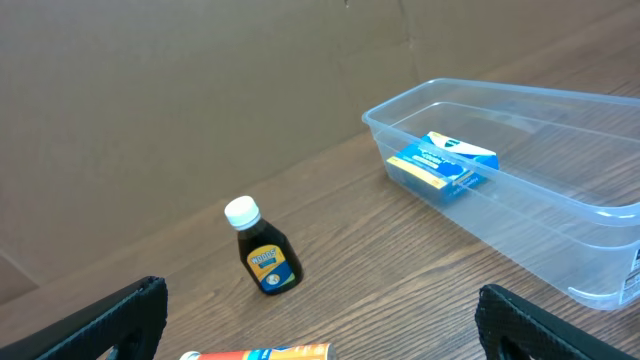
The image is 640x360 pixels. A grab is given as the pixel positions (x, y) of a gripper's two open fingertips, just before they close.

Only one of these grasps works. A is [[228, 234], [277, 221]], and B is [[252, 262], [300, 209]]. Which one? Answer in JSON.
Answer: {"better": "A", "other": "misses"}

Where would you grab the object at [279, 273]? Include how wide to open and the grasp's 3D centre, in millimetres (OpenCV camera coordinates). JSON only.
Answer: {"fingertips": [[230, 238], [273, 221]], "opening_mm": 47, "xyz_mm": [-69, 48, 322]}

